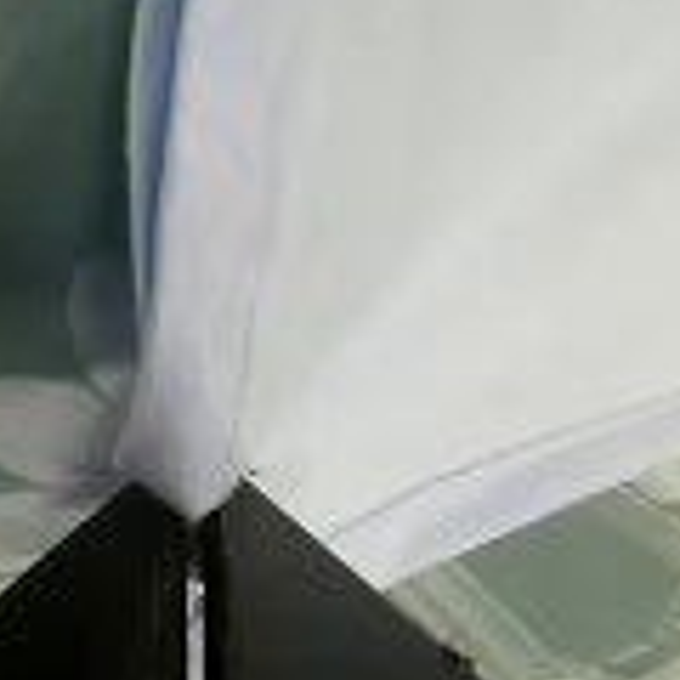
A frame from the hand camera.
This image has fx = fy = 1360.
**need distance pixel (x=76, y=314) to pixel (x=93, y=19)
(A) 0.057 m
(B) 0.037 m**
B

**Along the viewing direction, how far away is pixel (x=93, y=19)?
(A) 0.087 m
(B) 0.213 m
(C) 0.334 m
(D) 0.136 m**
D

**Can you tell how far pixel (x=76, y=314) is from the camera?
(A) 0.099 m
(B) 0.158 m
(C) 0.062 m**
B

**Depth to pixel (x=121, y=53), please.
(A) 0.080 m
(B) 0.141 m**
B

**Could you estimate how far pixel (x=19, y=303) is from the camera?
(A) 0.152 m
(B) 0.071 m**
A

